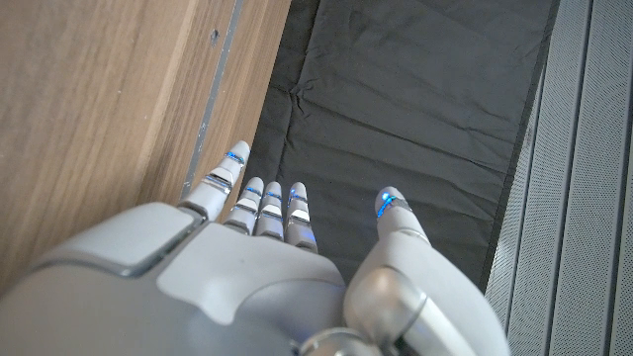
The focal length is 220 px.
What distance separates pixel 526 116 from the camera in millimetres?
742

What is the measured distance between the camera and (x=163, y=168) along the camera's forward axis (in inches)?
7.62

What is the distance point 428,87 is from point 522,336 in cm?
139.6

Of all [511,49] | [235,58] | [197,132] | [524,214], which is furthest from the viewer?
[524,214]

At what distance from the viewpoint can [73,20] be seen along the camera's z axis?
0.099 metres

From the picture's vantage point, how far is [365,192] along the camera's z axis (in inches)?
26.11

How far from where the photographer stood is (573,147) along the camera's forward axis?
116.3 cm

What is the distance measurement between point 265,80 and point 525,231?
166.4cm

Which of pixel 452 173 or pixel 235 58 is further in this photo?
pixel 452 173

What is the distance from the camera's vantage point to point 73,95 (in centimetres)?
10.7

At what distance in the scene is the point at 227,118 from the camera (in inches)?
12.39

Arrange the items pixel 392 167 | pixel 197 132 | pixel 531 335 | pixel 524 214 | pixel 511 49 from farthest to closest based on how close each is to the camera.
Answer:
pixel 524 214 > pixel 531 335 > pixel 511 49 > pixel 392 167 > pixel 197 132

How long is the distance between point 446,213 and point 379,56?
0.505 meters

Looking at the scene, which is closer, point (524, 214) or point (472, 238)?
point (472, 238)

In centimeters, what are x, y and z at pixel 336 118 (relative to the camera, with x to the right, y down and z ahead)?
(7.2, -17.7, 64.5)

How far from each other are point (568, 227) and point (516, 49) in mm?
948

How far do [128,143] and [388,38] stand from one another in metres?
0.749

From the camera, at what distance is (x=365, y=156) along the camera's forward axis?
0.663 metres

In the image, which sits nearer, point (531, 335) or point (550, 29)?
point (550, 29)

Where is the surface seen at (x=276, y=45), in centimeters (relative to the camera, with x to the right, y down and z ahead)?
(-8.1, -28.7, 49.5)

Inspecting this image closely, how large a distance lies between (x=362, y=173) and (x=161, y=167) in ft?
1.800

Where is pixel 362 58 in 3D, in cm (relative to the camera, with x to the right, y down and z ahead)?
(15.2, -34.8, 66.2)

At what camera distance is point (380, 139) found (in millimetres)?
672
